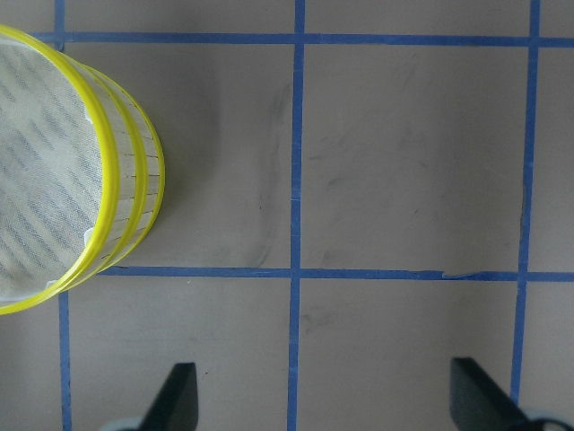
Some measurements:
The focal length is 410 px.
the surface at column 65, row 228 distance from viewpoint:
34.2 cm.
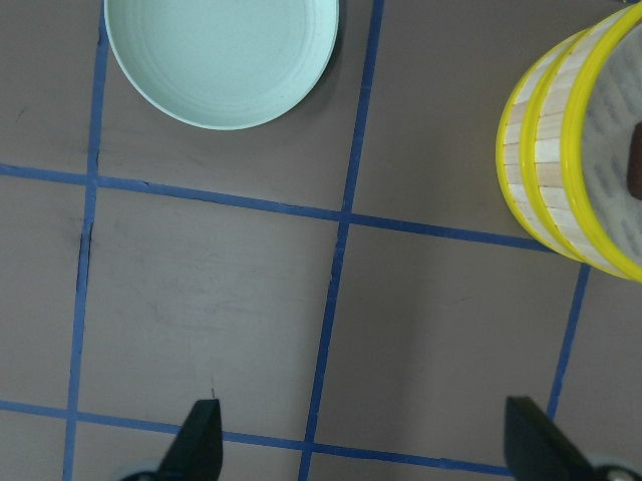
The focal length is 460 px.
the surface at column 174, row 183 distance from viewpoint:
44.0 cm.
